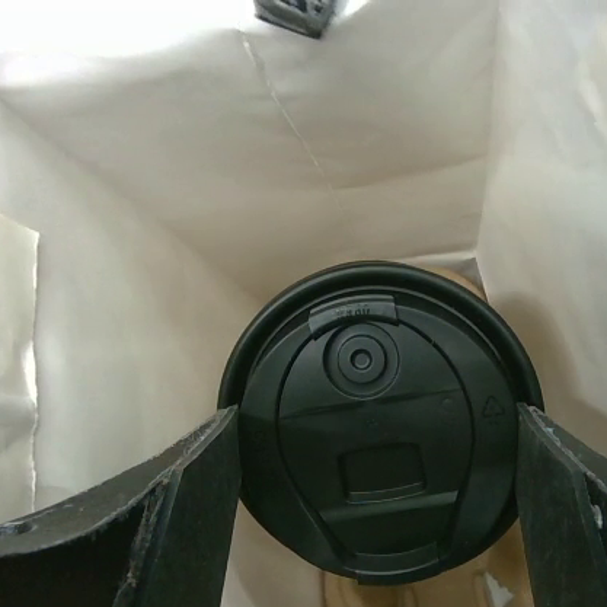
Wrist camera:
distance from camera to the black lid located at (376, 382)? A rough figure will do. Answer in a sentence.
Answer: The black lid located at (376, 382) has a depth from the camera of 15 centimeters.
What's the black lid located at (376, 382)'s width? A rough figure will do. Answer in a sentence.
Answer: From the image, the width of the black lid located at (376, 382) is estimated at 8 centimeters.
